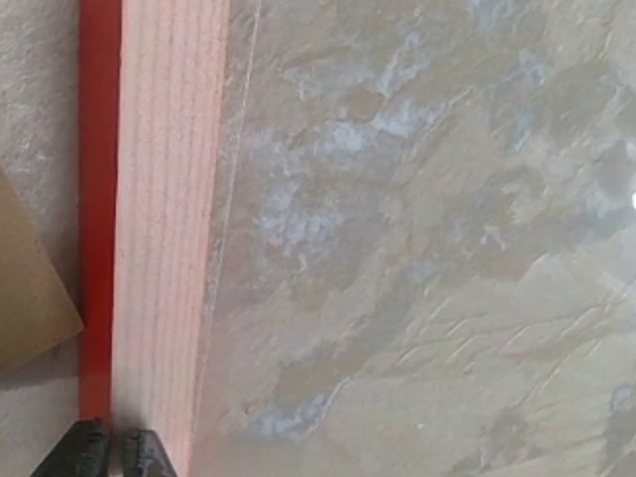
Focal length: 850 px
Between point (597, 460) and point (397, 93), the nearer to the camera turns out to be point (397, 93).
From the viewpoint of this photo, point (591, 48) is eighteen centimetres away.
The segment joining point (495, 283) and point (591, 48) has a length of five centimetres.
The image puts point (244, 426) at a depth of eighteen centimetres.
